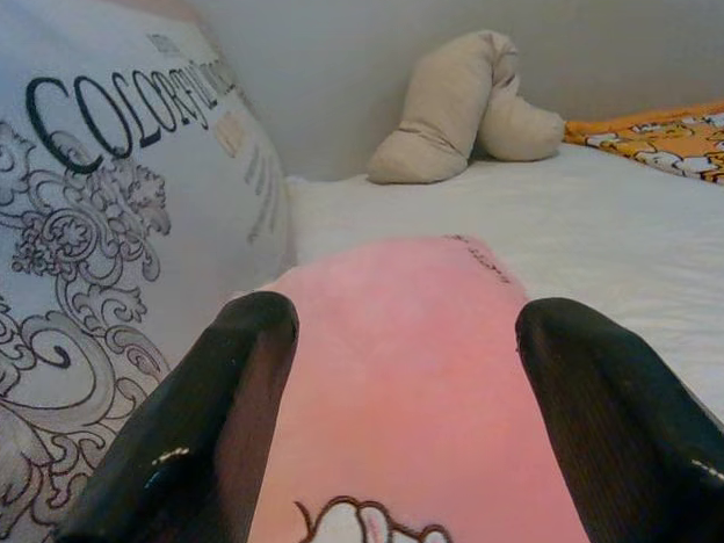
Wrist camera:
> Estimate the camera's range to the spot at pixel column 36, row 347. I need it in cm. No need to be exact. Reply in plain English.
The camera sees the spot at pixel column 36, row 347 at a depth of 21 cm.
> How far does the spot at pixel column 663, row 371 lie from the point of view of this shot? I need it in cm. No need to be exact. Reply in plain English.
Relative to the camera, the spot at pixel column 663, row 371 sits at a depth of 7 cm.
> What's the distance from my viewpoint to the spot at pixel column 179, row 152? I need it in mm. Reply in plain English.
Seen from the camera, the spot at pixel column 179, row 152 lies at a depth of 437 mm.
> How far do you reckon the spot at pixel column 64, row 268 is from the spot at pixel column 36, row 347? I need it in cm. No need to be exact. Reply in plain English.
Measured point to point, the spot at pixel column 64, row 268 and the spot at pixel column 36, row 347 are 5 cm apart.
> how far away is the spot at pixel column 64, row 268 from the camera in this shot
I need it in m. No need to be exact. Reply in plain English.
In this image, the depth of the spot at pixel column 64, row 268 is roughly 0.25 m.
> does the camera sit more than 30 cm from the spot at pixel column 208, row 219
yes
